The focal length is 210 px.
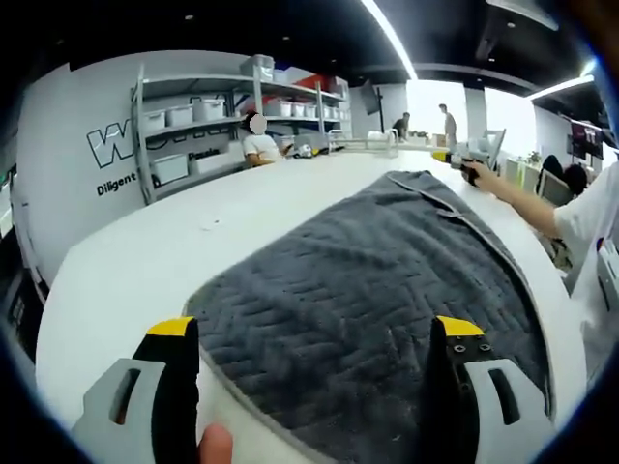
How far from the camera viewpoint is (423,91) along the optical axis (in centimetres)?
462.5

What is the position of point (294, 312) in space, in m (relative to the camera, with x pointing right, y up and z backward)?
(-0.015, -0.066, -0.158)

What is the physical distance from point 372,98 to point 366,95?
20.9 centimetres

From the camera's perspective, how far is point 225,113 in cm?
244.0

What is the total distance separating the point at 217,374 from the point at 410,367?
12.8 centimetres

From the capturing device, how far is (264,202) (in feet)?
1.485

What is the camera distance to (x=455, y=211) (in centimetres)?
29.8

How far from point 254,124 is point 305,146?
3.597 feet

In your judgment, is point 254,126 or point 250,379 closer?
point 250,379

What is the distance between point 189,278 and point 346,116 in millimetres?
5159

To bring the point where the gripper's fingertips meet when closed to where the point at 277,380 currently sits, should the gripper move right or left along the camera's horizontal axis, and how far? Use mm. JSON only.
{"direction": "left", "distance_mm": 20}

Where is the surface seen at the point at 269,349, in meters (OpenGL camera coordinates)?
(-0.031, -0.083, -0.125)

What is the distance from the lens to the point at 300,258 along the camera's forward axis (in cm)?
23.0

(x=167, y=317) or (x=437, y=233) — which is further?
(x=437, y=233)

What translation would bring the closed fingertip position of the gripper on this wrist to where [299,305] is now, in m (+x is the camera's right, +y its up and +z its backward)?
(-0.009, -0.012, -0.040)

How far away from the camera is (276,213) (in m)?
0.384

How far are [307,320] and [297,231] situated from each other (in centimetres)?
16.1

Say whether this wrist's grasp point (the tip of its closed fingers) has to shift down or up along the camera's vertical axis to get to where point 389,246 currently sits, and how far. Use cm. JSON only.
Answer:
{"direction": "up", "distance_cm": 3.3}

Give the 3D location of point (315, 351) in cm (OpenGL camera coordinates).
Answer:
(0.2, -8.1, -12.2)

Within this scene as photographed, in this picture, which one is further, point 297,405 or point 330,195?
point 330,195

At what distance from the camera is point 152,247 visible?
29.5cm

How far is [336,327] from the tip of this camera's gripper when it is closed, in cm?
3.3

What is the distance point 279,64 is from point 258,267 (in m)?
4.363

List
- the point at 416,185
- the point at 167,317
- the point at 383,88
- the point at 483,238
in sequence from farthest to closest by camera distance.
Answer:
the point at 383,88 > the point at 416,185 > the point at 483,238 > the point at 167,317

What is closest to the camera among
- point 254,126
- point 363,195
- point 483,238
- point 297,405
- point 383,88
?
point 297,405

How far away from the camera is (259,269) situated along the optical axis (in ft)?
0.713

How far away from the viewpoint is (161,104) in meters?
1.594
